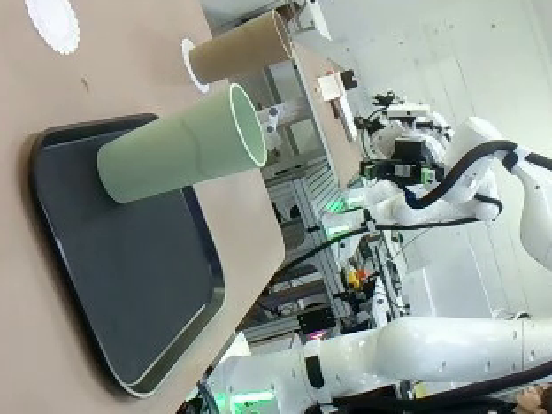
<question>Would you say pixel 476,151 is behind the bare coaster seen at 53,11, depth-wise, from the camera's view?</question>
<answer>Yes</answer>
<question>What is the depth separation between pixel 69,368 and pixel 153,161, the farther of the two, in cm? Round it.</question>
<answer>12 cm</answer>
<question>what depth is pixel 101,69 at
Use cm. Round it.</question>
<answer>72 cm</answer>
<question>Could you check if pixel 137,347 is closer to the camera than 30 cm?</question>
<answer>No</answer>
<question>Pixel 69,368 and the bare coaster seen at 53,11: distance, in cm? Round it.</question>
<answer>38 cm</answer>
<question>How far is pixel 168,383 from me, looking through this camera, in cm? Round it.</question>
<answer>64 cm</answer>
